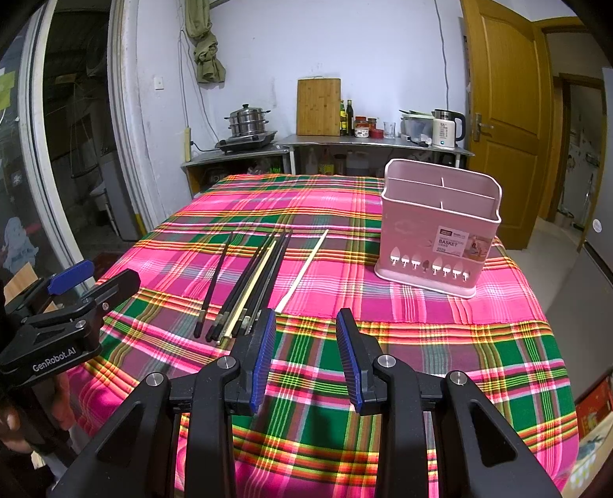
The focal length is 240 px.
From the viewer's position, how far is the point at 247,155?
130.0 centimetres

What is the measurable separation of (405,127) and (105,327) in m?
1.80

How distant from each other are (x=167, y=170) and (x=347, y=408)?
1.55 meters

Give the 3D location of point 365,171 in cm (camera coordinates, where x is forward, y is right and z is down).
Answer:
(160.8, 41.4, -54.7)

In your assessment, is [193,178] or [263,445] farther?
[193,178]

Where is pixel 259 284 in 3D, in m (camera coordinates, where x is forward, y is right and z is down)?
(0.310, -0.061, 0.046)

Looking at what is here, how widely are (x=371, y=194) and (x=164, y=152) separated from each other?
128.6cm

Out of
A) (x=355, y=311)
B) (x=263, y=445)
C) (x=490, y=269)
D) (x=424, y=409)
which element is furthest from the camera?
(x=490, y=269)

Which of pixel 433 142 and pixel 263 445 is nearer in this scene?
pixel 263 445

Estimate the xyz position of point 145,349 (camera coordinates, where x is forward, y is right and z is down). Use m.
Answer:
(0.221, -0.190, 0.117)

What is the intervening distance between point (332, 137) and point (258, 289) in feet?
4.65

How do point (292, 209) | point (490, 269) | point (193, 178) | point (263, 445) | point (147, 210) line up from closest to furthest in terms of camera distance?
point (263, 445) → point (490, 269) → point (292, 209) → point (147, 210) → point (193, 178)

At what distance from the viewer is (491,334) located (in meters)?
0.20

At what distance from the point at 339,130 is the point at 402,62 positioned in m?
0.74

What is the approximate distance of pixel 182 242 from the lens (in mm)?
428

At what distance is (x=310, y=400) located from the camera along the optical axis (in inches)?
6.95

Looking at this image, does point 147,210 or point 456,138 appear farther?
point 147,210

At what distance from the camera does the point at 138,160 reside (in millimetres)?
1072

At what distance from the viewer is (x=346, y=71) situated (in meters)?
1.35

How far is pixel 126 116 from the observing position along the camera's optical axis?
36.15 inches

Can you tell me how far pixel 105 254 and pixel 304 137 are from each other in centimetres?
208.0

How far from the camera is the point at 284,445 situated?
5.58 inches

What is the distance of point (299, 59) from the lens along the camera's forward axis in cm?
134.9
